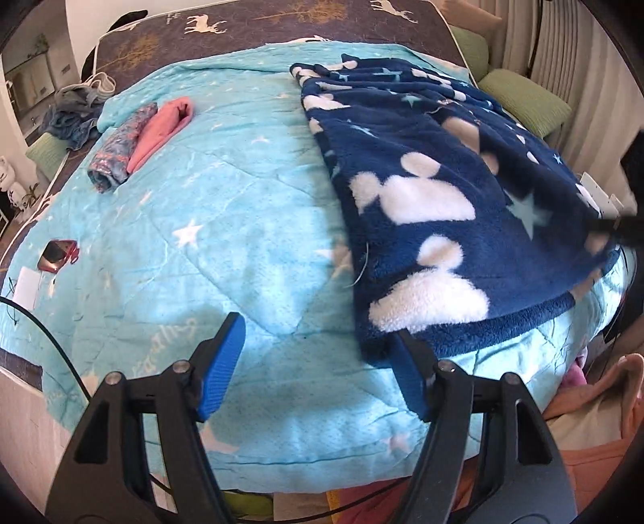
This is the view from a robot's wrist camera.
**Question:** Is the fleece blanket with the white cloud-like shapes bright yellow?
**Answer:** No, that fleece blanket is navy blue.

**Question:** How far does the camera sit from the spot at pixel (151, 212)?
**Answer:** Maybe 19.9 centimeters.

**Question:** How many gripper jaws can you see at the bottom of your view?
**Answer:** There are two gripper jaws.

**Question:** How much distance lies between the turquoise bedspread at (209, 226) and the point at (439, 193), point to point?
**Answer:** About 16.1 centimeters, straight-line.

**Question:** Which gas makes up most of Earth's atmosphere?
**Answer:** Nitrogen

**Question:** Along the viewing direction, how far away is the turquoise bedspread at (209, 226)?
**Answer:** That's 16.8 centimeters.

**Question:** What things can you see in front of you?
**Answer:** I can see a bed with a light blue quilt, a navy fleece blanket, small folded clothes, green cushions and my gripper's jaws.

